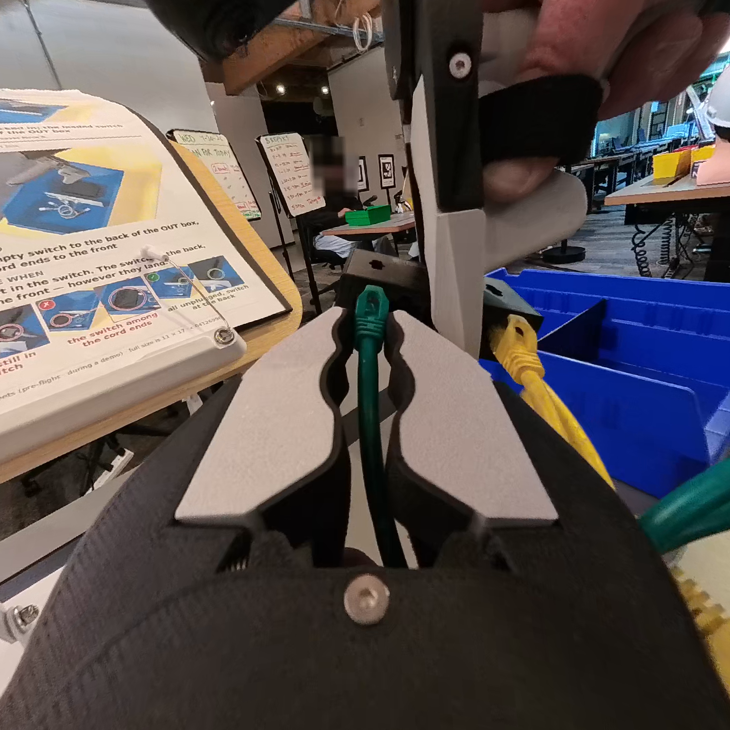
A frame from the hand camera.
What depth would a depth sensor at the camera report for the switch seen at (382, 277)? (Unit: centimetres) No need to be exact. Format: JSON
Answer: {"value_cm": 14}
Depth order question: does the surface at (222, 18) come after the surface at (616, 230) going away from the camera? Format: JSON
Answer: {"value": false}
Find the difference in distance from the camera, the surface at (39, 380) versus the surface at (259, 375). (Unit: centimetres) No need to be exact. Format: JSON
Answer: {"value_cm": 9}
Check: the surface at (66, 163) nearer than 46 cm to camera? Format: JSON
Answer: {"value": true}
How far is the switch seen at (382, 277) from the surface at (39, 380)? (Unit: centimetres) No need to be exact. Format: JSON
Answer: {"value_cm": 18}
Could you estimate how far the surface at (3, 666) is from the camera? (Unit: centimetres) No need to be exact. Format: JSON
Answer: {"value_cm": 25}
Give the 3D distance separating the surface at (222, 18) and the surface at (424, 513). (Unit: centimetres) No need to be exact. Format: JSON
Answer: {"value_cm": 17}
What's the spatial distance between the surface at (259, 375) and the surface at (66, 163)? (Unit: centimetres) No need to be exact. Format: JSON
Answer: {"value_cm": 29}
